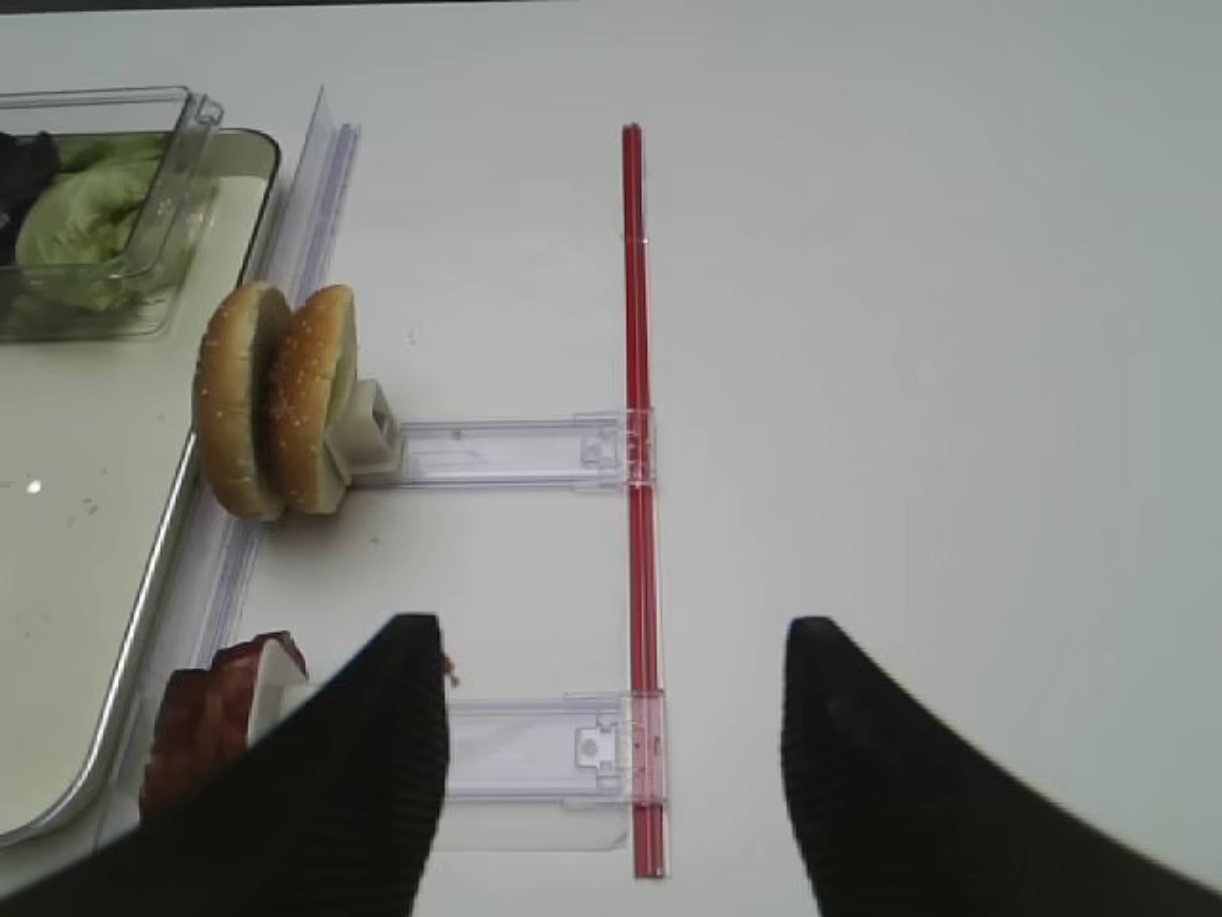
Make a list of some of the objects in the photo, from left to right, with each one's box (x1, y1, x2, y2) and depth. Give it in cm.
1. clear plastic container: [0, 88, 221, 342], 46.6 cm
2. beige tray: [0, 130, 281, 844], 40.3 cm
3. green lettuce: [15, 136, 191, 313], 44.8 cm
4. sesame burger bun: [193, 283, 290, 522], 32.7 cm
5. sesame burger bun: [269, 285, 357, 514], 33.3 cm
6. clear plastic rail: [281, 684, 666, 806], 33.3 cm
7. clear plastic rail: [351, 413, 649, 489], 40.7 cm
8. red rod: [622, 124, 666, 879], 31.3 cm

